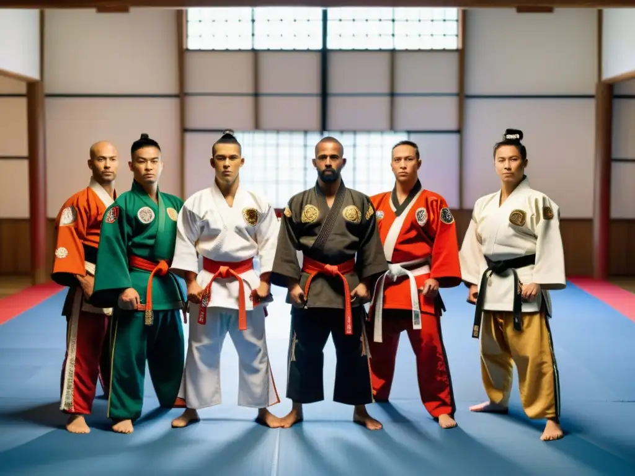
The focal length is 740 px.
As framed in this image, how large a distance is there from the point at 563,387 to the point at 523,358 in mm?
903

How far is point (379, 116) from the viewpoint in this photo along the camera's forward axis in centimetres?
939

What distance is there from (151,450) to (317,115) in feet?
21.8

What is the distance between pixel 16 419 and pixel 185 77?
20.9ft

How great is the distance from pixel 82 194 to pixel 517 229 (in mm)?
2171

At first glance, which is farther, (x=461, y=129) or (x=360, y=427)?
(x=461, y=129)

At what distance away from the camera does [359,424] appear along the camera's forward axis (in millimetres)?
3670

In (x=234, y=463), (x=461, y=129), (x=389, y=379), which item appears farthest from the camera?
(x=461, y=129)

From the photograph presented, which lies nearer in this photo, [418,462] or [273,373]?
[418,462]

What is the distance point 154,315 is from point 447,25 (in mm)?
7024

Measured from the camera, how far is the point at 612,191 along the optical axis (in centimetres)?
931

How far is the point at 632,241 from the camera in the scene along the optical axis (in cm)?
944

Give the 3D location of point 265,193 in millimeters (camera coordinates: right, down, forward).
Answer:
(-666, -578, 9508)

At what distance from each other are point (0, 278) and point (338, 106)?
4737 mm

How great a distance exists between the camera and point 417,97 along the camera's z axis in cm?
935

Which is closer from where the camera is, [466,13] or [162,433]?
[162,433]

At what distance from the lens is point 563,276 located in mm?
3582

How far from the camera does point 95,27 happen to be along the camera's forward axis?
934 centimetres

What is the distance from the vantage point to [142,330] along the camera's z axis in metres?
3.61

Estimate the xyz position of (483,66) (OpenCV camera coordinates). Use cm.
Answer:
(210, -217, 935)

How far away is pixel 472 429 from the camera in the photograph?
359 centimetres

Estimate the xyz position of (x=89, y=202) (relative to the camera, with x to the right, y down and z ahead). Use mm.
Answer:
(-1145, -176, 3713)

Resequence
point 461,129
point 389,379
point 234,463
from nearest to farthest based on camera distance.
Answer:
point 234,463, point 389,379, point 461,129
